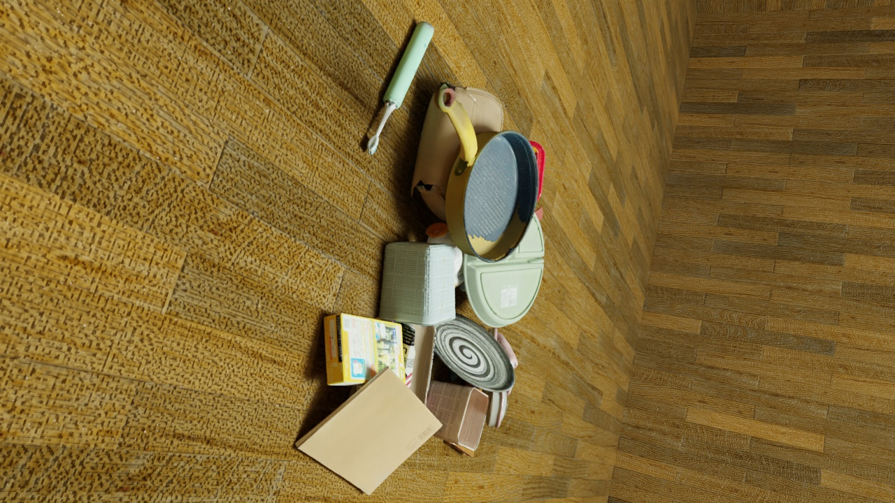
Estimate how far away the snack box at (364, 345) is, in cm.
85.0
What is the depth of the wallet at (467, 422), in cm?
124.1
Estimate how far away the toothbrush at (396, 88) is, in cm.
87.8
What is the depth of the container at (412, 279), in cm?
93.5
